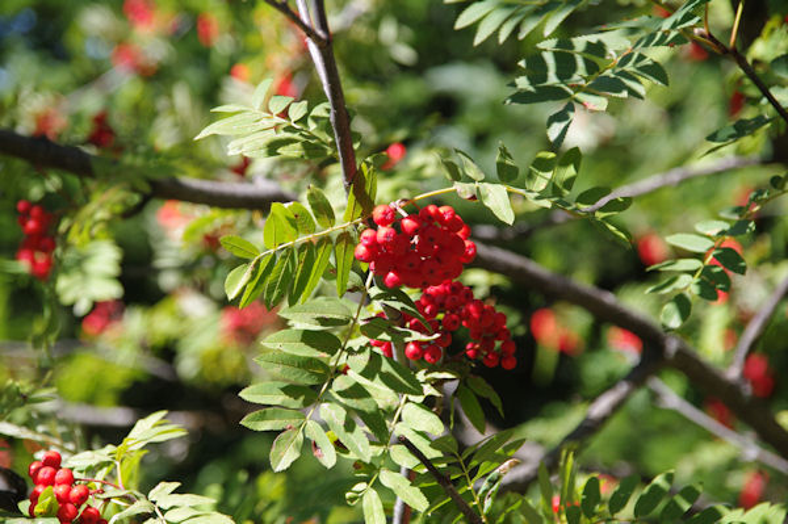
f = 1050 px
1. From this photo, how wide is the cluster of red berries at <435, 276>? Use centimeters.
Approximately 5.8 cm.
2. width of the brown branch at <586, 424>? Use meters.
About 0.012 m, judging by the image.
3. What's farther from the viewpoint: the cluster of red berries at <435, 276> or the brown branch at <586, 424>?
The brown branch, I'd say.
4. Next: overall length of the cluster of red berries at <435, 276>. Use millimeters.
Roughly 85 mm at its longest.
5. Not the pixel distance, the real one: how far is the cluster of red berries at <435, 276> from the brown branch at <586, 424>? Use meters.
Straight line: 0.313 m.
